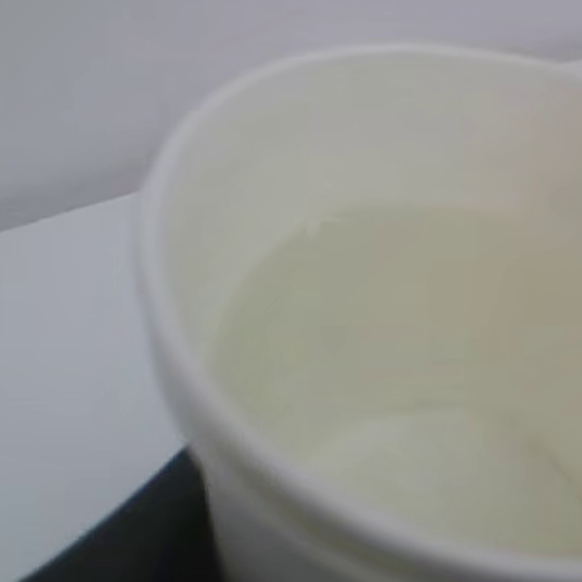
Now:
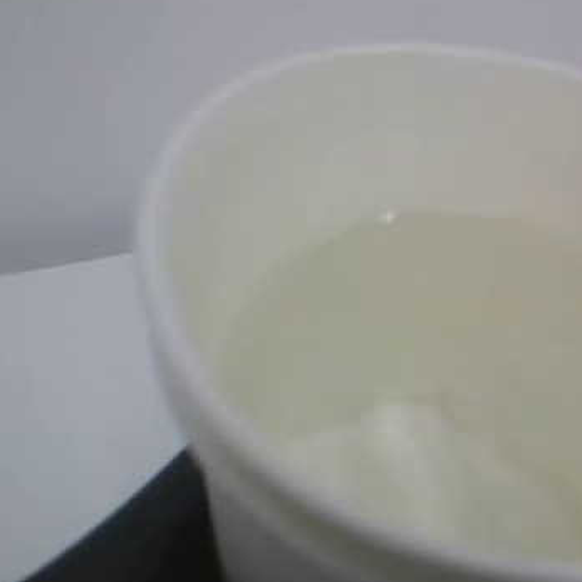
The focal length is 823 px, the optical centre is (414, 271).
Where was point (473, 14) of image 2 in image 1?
[31, 4]
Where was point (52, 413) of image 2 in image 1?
out of view
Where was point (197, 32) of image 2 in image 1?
out of view
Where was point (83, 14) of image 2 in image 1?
out of view
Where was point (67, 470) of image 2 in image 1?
out of view
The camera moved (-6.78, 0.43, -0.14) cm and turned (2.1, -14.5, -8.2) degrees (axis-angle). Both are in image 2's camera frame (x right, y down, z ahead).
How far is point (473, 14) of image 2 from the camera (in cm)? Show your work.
In image 1: (31, 4)
Lens distortion: small
Without the rotation = (31, 4) rotated by (-2.1, 14.5, 8.2) degrees = (300, 22)
Parallax in x = 300 - 473 = -173 px
Pixels from centre = 300 - 414 = -114 px
Depth = (focal length * move right - pixels from centre * move ahead) / parallax = (823 * (-6.78) - (-114) * (-0.14)) / (-173) = (-5579.94 - 15.96) / (-173) = -5595.9 / (-173) = 32.3 cm
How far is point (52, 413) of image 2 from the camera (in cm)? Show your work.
In image 1: out of view, so can't triangulate
Estimated depth ≈ 25.1 cm
